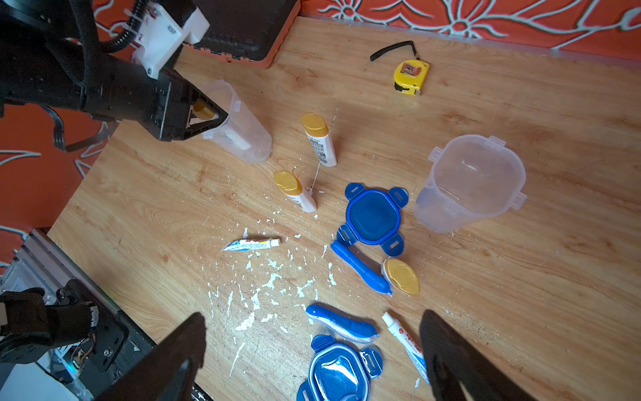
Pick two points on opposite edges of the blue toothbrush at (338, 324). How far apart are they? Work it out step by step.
Real size ≈ 10.6 cm
Edges: (305, 313), (377, 338)
Size in the image = √((377 - 305)² + (338 - 313)²) = 76 px
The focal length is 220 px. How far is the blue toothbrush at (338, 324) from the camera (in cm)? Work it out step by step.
Depth = focal length · real size / size in the image = 220 · 10.6 / 76 = 30.7 cm
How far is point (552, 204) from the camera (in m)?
0.317
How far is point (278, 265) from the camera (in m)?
0.386
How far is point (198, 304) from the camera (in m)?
0.400
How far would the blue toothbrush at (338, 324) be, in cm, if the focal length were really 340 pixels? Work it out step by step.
Depth = focal length · real size / size in the image = 340 · 10.6 / 76 = 47.4 cm
